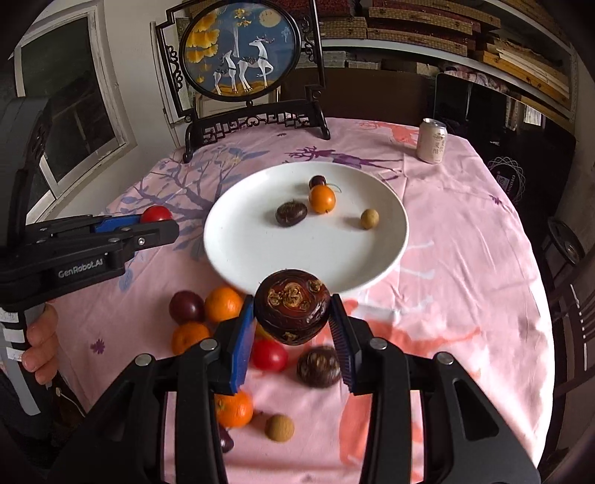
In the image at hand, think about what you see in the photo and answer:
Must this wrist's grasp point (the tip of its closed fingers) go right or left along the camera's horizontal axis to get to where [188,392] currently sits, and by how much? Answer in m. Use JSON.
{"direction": "left", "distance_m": 0.031}

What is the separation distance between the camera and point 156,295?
25.2cm

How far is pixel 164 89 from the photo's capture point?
1.07m

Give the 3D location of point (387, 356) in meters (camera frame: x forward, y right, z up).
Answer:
(0.066, 0.031, -0.038)

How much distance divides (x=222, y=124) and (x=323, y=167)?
370 millimetres

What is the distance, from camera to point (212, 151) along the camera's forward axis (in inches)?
21.60

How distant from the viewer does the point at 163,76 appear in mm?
1003

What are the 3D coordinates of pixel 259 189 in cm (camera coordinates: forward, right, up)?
(35.4, -5.5, 8.5)

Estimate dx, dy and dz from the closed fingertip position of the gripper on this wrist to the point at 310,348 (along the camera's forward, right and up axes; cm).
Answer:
(5.4, 1.3, -5.4)

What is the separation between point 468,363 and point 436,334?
4.8cm

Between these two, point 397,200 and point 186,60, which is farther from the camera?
point 186,60

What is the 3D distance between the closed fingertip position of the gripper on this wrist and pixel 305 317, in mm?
25

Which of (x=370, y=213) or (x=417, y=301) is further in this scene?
(x=370, y=213)

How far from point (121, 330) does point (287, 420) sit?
231 millimetres

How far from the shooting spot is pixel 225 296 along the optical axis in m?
0.20

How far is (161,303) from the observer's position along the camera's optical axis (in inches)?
9.62

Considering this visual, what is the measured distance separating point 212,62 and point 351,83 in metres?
0.83

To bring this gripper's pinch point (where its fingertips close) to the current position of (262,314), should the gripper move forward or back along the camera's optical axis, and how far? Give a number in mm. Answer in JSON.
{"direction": "back", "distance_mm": 22}

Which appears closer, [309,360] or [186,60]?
[309,360]

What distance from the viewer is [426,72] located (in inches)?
31.46

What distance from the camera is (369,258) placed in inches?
9.95

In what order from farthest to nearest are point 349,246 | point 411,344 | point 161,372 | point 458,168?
point 458,168, point 349,246, point 411,344, point 161,372

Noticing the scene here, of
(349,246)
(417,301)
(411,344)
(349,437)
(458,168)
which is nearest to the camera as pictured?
(349,437)

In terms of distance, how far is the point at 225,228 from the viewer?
0.30 meters

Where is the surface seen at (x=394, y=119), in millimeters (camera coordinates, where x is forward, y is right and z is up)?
(983, 517, 640)

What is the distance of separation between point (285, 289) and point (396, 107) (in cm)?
120.8

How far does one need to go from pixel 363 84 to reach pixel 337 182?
96.9cm
